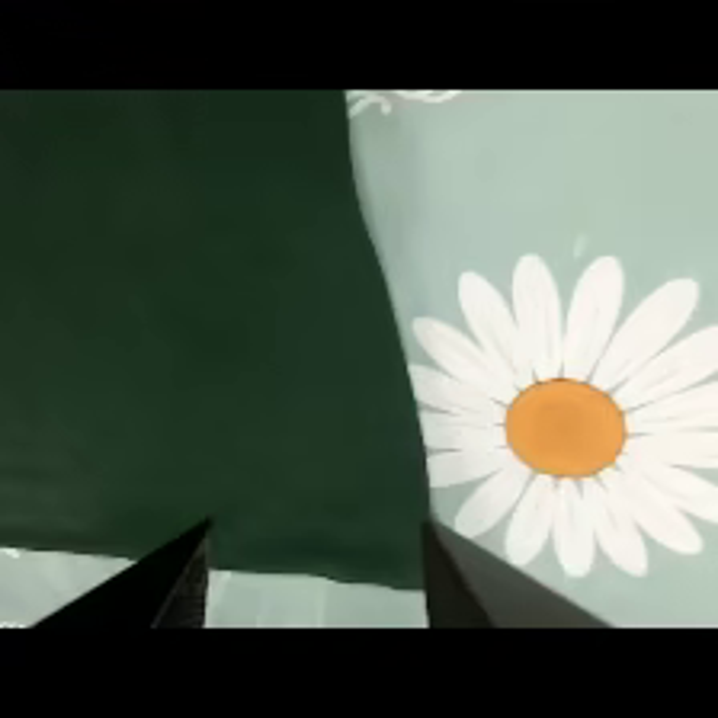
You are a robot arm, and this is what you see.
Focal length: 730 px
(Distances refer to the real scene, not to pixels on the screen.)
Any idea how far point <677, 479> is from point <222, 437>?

6.7 inches.

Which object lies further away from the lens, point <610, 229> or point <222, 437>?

Point <222, 437>.

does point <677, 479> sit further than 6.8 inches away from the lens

Yes.

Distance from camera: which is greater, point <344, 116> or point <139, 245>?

Point <139, 245>.

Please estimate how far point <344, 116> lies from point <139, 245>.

3.6 inches.

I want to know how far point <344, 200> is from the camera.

9.2 inches.

